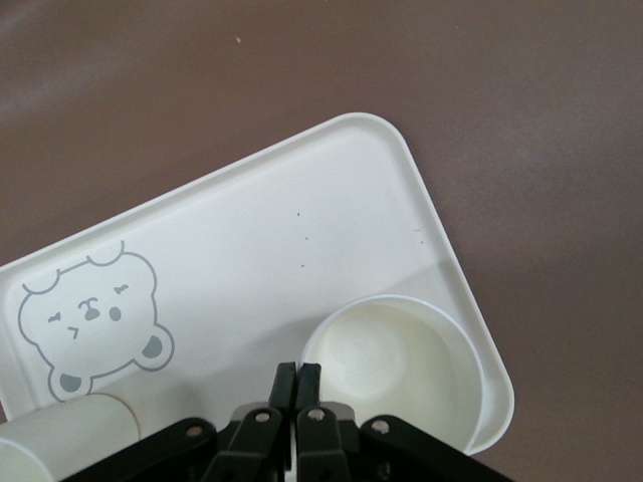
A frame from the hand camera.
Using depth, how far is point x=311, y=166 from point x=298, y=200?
Close to 24 mm.

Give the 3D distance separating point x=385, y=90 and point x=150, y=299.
I'd say 211 mm.

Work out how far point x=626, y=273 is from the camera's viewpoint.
Point x=626, y=273 sits about 241 mm away.

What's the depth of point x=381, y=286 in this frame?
It's about 250 mm away.

